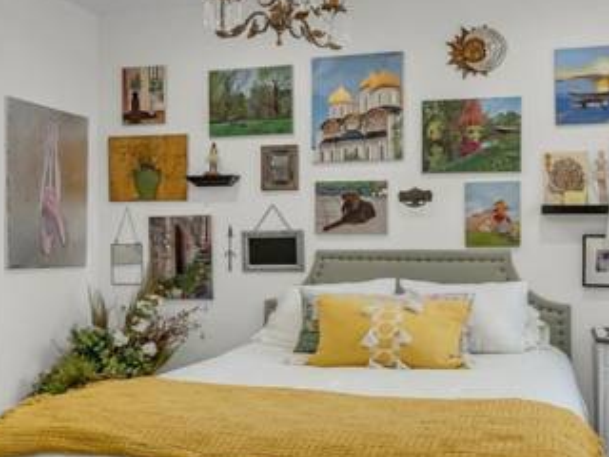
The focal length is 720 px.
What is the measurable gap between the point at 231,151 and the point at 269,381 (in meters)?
2.06

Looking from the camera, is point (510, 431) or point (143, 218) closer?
point (510, 431)

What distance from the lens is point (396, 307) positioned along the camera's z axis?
10.3 ft

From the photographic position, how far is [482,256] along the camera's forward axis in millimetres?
3882

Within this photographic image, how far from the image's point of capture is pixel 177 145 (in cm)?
458

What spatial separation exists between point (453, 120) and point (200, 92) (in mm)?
1589

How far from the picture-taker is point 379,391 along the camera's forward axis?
8.25 ft

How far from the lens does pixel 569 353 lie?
3711 mm

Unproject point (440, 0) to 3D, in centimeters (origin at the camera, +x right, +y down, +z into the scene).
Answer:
(77, -127, 402)

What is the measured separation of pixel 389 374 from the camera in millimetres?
2846

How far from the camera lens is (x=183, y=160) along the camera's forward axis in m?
4.56

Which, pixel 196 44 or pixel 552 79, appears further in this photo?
pixel 196 44

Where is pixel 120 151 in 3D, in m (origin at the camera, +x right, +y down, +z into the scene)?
(-1.14, -0.48, 4.72)

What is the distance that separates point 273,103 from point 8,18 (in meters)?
1.48

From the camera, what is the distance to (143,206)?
4.66m

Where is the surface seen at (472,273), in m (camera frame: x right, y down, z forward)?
(0.92, 0.24, 3.85)

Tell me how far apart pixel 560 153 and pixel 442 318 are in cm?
133

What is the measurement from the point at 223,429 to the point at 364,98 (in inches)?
104

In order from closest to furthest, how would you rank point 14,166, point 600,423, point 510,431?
point 510,431
point 600,423
point 14,166

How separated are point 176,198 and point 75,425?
2664mm

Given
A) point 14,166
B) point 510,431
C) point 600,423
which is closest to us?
point 510,431

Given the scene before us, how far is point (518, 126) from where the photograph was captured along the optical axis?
386 cm

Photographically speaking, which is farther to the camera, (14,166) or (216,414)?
(14,166)
